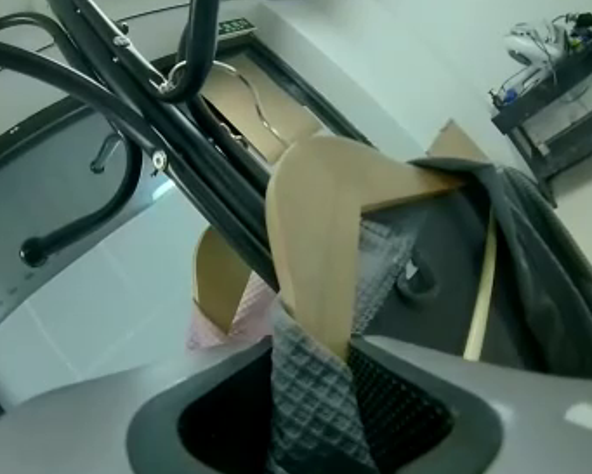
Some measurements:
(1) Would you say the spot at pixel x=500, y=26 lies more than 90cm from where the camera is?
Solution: yes
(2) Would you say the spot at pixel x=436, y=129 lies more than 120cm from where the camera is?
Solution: yes
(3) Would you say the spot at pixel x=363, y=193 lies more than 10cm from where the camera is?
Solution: yes
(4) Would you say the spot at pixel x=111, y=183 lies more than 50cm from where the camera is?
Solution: yes
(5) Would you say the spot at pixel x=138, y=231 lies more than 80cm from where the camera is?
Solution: yes
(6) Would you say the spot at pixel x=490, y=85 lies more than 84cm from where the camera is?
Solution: yes
